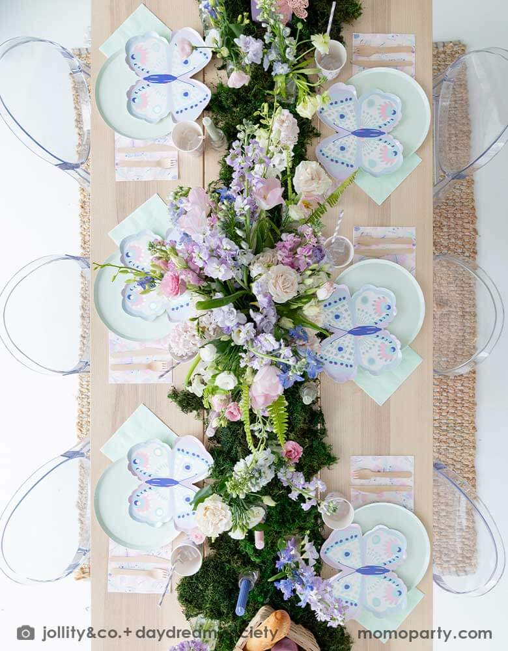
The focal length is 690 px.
Query: To grasp the small white cup at (331, 60), what opening width is needed? A rough figure will do. Don't use digits.
Result: seven centimetres
Query: How long is the mint green napkin at (137, 433) from one end to the other? A rough figure will do. Don't use digits.
Result: seventeen centimetres
